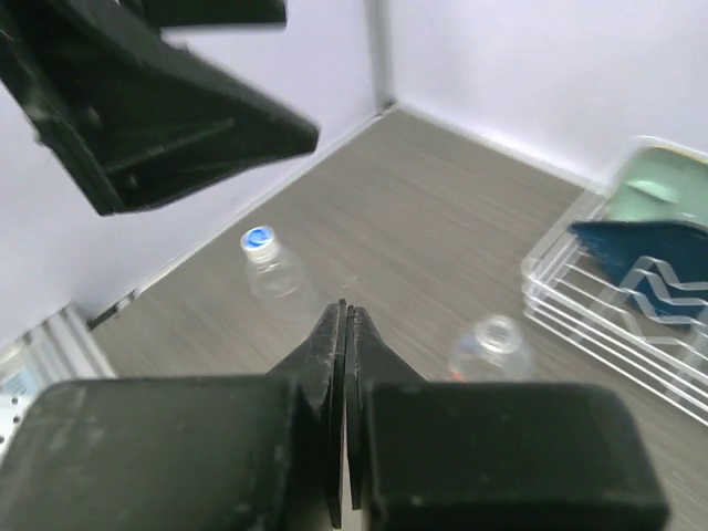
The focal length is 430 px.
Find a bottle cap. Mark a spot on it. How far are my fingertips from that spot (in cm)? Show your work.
Where the fingertips would meet: pixel (347, 317), depth ≈ 14.9 cm
Bottle cap: pixel (259, 243), depth ≈ 42.3 cm
Forward = object depth - fingertip depth = 42.3 - 14.9 = 27.4 cm
Right of the fingertips ≈ -9.1 cm
Down from the fingertips ≈ -3.9 cm
Straight-line distance = sqrt(forward^2 + right^2 + down^2) = sqrt(27.4^2 + (-9.1)^2 + (-3.9)^2) = 29.1 cm
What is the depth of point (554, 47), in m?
0.62
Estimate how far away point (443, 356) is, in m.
0.55
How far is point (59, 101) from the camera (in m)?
0.12
